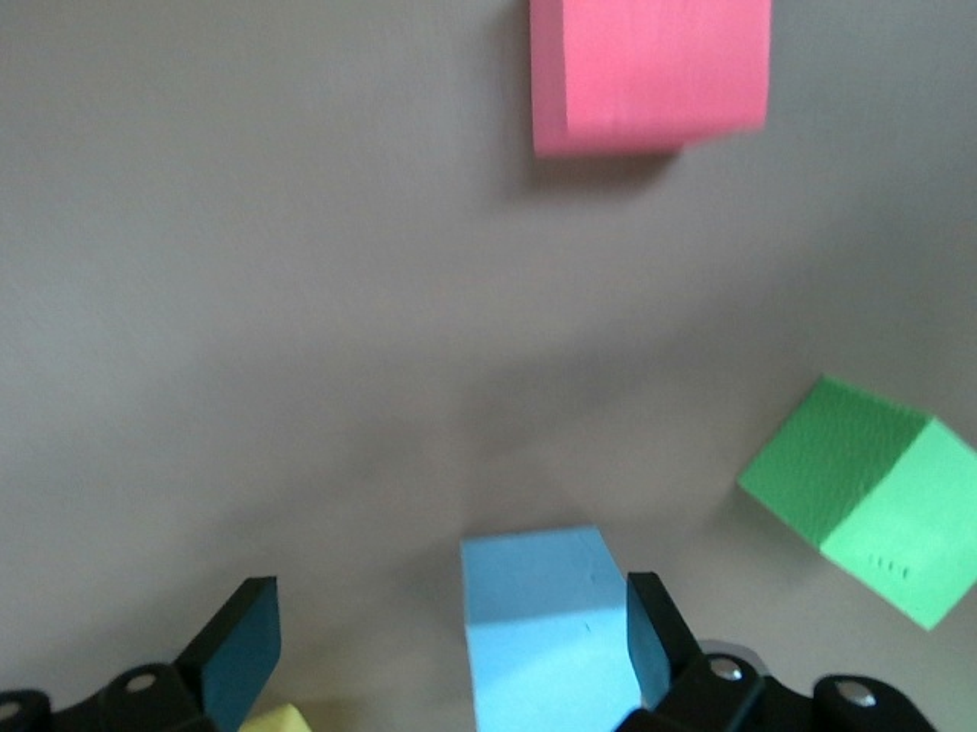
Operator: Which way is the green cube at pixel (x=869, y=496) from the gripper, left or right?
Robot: right
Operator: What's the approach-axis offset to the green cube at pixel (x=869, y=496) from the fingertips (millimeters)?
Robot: 41 mm
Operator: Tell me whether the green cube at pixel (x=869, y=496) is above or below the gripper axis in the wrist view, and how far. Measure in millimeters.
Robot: up by 10 mm
